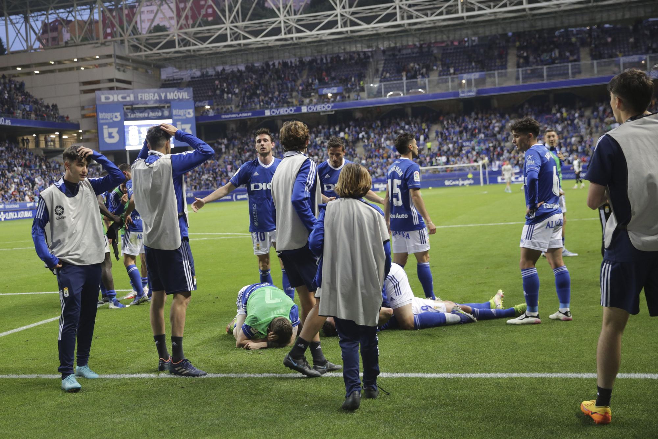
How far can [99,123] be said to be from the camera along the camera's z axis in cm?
4778

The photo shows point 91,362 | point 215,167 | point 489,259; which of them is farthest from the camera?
point 215,167

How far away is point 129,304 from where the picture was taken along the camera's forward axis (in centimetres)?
930

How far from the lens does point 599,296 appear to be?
7770mm

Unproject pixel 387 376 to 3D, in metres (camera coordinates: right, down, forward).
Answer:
(0.50, 1.36, 4.98)

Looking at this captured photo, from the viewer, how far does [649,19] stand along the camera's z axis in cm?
4666

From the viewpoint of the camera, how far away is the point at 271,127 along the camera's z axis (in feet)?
187

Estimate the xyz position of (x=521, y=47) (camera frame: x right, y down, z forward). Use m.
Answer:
(16.75, -14.94, 50.03)

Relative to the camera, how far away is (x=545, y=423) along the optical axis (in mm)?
3828

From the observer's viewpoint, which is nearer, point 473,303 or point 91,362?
point 91,362

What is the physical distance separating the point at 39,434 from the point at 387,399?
8.30 ft

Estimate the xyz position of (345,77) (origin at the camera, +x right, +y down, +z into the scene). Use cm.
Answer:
(152, -1319, 5362)

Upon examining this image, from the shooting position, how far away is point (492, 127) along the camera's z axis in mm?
47250

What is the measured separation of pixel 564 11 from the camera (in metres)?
46.7

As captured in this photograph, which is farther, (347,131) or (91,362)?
(347,131)

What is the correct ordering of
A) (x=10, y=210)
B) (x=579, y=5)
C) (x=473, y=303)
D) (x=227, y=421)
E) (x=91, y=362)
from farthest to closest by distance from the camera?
(x=579, y=5) → (x=10, y=210) → (x=473, y=303) → (x=91, y=362) → (x=227, y=421)

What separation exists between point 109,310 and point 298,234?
4.93 m

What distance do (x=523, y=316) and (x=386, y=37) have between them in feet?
160

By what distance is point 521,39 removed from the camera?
5025 centimetres

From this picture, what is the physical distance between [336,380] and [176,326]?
158cm

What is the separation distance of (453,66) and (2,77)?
129 ft

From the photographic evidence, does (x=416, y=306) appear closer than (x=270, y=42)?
Yes

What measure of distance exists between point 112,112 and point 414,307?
46585mm
